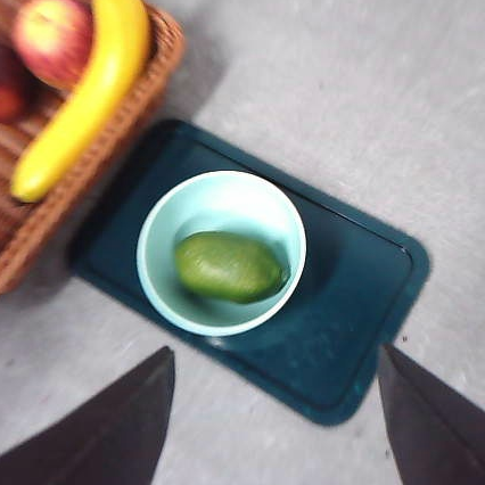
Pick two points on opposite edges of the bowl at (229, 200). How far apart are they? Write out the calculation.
Real size ~ 12.2 cm
Edges: (160, 313), (281, 192)
Size in the image = sqrt((281 - 160)**2 + (313 - 192)**2) = 171 px
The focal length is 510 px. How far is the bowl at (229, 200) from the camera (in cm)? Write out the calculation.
Distance from the camera = focal length * real size / size in the image = 510 * 12.2 / 171 = 36.4 cm
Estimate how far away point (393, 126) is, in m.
0.442
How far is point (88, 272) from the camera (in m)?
0.425
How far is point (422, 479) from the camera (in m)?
0.095
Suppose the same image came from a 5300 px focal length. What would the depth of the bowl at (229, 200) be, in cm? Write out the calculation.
Distance from the camera = focal length * real size / size in the image = 5300 * 12.2 / 171 = 378.1 cm
